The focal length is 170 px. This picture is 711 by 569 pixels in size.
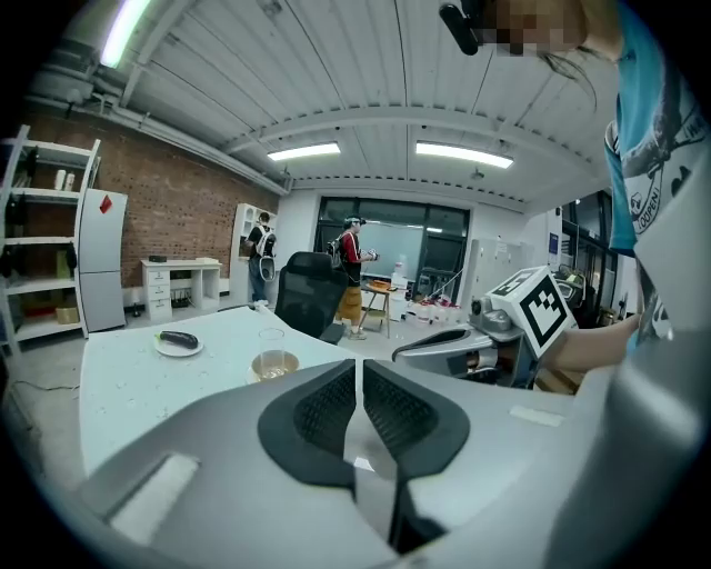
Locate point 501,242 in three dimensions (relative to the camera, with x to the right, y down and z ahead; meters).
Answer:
(2.615, -0.653, 2.476)

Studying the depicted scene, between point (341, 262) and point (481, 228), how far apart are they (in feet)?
9.908

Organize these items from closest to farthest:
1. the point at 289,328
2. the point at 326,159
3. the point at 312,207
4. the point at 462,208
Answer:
the point at 289,328 < the point at 326,159 < the point at 462,208 < the point at 312,207

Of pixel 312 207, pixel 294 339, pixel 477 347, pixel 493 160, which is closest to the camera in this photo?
pixel 477 347

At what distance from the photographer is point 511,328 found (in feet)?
0.403

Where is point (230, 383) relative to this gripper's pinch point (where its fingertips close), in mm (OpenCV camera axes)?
(-314, 200, 195)

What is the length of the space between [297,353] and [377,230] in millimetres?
3588

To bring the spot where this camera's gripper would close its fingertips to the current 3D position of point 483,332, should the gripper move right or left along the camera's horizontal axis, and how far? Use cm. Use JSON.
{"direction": "right", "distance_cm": 12.4}

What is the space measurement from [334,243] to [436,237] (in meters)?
2.478

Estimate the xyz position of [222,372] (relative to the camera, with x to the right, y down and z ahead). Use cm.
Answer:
(-34.9, 24.4, 32.9)

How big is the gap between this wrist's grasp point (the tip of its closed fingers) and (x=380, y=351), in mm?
2122

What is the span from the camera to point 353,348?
6.682 feet

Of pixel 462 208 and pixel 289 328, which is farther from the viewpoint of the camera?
pixel 462 208

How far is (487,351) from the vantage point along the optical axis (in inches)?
5.02

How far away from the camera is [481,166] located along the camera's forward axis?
200.3 centimetres

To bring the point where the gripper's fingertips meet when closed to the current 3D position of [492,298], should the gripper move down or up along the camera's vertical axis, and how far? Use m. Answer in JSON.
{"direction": "up", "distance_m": 0.031}

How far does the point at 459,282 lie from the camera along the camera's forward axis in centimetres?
331.4

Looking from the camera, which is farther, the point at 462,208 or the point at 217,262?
the point at 462,208

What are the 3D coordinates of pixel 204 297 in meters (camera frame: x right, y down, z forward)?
(-2.578, 0.316, 2.237)

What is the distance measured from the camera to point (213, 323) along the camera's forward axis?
1.768ft

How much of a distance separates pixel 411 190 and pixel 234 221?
3.673 m

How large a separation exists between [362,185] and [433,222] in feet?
5.847

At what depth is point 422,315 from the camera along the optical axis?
3.078 metres

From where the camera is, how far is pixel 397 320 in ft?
10.448

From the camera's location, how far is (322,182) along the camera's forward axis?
3.565 meters

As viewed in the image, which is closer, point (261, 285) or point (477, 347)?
point (477, 347)

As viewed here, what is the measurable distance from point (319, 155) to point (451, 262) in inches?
136.77
